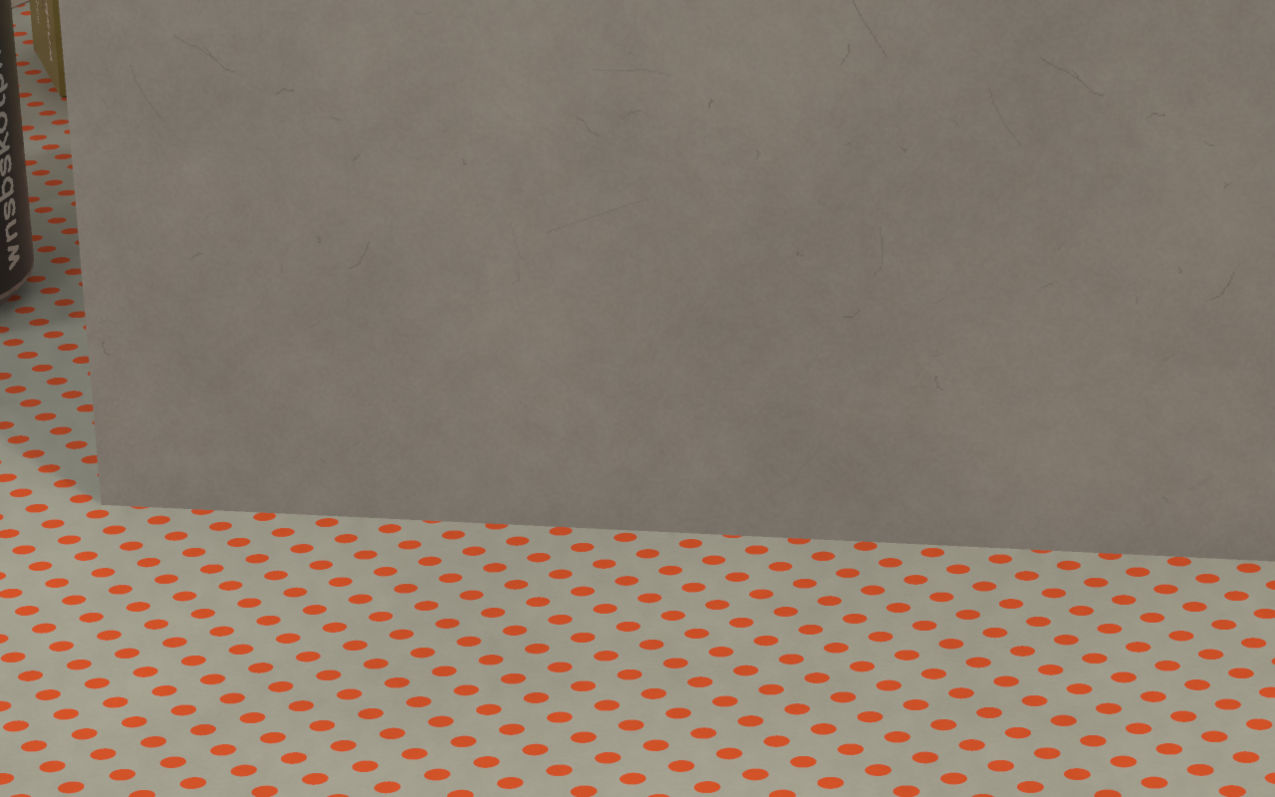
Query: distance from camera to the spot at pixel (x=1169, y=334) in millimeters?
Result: 696 millimetres
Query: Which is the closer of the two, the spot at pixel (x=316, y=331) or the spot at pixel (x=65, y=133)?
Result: The spot at pixel (x=316, y=331)
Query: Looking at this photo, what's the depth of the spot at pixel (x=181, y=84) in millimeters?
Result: 714 millimetres
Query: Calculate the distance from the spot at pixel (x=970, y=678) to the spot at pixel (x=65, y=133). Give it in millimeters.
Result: 359 millimetres
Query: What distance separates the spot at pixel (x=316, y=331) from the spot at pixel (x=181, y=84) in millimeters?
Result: 49 millimetres
